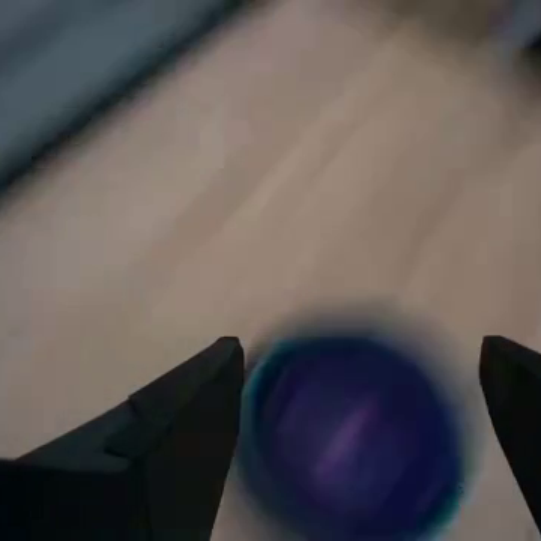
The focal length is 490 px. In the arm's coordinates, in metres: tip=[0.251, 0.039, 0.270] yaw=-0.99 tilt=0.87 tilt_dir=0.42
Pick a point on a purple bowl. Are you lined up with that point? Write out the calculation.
Purple bowl: at (350, 429)
Where the gripper would land if lowered straight down: (264, 487)
Offset right in the image ≈ 0.051 m
Offset up in the image ≈ 0.031 m
Image right, in the arm's axes = (cos(yaw), sin(yaw)) = (cos(-0.99), sin(-0.99)) = (0.549, -0.836)
Image up, in the arm's axes = (-sin(yaw), cos(yaw)) = (0.836, 0.549)
Move = offset right × image right + offset up × image up = 0.051 × (0.549, -0.836) + 0.031 × (0.836, 0.549) = (0.054, -0.026) m
Goal = tip + move = (0.251, 0.039) + (0.054, -0.026) = (0.305, 0.013) m
Length of the move = √(0.054² + (-0.026)²) = 0.060 m
Lined up (within 0.02 m)? 0.060 ≥ 0.02, so no
